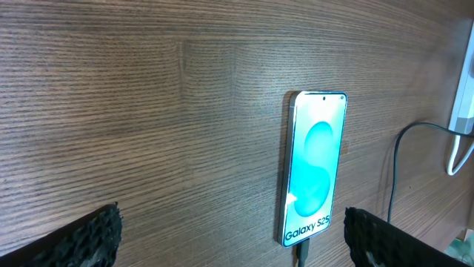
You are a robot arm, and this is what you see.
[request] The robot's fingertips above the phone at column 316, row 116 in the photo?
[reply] no
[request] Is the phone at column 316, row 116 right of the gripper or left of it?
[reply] right
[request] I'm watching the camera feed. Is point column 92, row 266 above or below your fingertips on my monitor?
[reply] below
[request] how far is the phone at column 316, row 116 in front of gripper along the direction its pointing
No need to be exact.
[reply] 0.12 meters
